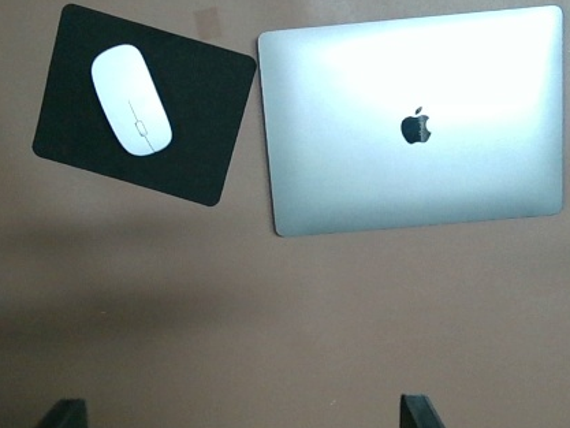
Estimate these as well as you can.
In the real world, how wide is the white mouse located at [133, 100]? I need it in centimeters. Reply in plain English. The white mouse located at [133, 100] is approximately 5.6 centimetres in width.
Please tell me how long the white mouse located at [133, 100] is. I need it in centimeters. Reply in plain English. From one end to the other, the white mouse located at [133, 100] is roughly 11.1 centimetres.
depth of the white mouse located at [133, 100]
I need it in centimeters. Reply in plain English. Seen from the camera, the white mouse located at [133, 100] lies at a depth of 52.8 centimetres.
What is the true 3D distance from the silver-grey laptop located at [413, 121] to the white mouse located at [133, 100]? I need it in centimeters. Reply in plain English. Taking depth into account, the silver-grey laptop located at [413, 121] and the white mouse located at [133, 100] are 28.4 centimetres apart.
